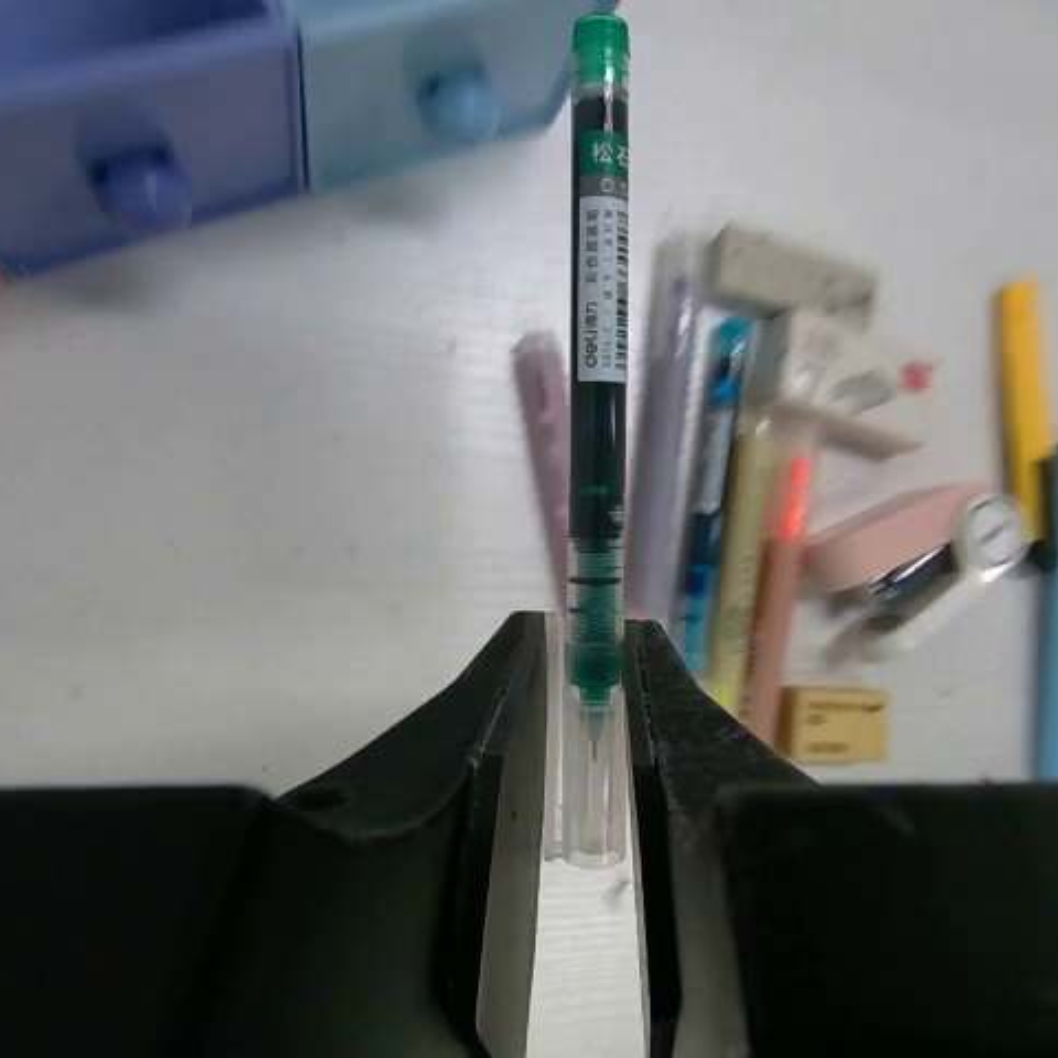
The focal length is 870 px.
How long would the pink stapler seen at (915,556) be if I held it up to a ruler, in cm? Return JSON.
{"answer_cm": 5.9}
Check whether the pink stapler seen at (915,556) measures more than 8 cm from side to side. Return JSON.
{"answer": false}
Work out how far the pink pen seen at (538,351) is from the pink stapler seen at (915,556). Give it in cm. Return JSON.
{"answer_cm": 12.7}
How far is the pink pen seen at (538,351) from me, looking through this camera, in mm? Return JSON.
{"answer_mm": 246}
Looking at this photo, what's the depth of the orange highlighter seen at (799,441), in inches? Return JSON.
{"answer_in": 10.6}
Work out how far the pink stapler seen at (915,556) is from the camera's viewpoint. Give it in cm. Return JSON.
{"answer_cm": 25.8}
